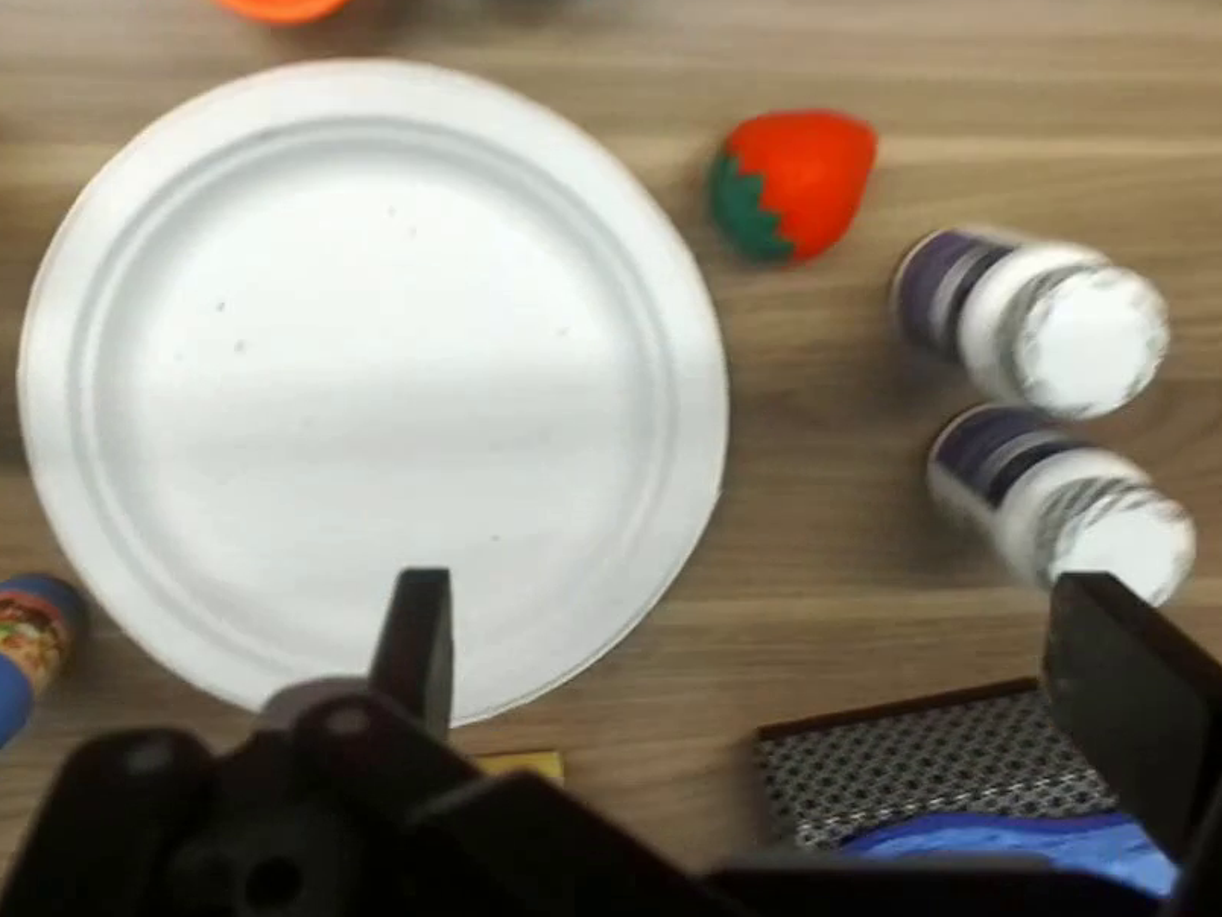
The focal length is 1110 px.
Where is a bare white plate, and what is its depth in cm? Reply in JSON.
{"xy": [373, 367], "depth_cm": 36.3}
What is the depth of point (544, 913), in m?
0.082
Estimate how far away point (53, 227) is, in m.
0.344
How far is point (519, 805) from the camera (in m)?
0.094
